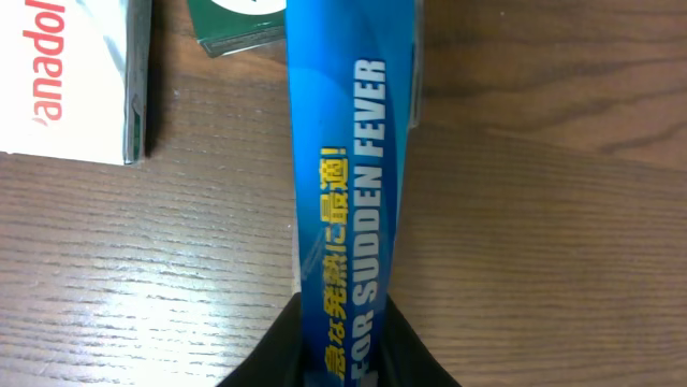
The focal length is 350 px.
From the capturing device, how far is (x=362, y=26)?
61 mm

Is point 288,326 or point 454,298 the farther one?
point 454,298

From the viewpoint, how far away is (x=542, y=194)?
0.186 m

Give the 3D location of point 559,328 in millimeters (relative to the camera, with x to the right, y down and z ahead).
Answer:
(123, 76, 193)

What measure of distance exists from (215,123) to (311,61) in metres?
0.114

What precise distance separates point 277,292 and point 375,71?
0.135 meters

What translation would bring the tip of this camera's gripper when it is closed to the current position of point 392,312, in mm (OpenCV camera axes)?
(12, -7, -16)

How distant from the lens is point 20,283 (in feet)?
0.509

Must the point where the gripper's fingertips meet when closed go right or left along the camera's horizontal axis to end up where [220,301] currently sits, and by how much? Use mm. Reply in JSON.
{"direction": "left", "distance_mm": 57}

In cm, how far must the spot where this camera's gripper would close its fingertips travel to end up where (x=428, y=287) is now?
9.9

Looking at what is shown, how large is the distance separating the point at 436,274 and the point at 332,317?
0.130 m

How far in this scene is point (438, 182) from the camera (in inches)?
7.01

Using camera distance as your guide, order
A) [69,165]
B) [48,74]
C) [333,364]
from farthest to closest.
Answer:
[69,165], [48,74], [333,364]

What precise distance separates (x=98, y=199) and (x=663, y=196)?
0.974 ft

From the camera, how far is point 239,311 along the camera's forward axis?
0.554 feet

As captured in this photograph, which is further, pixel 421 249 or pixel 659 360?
pixel 659 360

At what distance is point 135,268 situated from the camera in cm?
16.1

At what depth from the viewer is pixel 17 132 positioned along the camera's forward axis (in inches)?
4.85

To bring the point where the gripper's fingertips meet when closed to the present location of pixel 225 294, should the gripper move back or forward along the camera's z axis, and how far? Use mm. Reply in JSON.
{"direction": "forward", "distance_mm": 72}

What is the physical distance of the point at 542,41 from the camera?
181mm

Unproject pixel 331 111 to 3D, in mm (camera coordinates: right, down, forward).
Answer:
(-2, -14, 61)

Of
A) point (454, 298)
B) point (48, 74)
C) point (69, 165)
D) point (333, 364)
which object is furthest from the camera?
point (454, 298)

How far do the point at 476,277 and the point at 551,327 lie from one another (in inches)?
2.16

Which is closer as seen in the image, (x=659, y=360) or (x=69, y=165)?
(x=69, y=165)

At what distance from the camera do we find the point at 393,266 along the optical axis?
7.00 inches

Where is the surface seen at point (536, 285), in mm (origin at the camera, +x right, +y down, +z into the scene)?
(107, 51, 189)

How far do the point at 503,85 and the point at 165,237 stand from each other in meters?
0.184
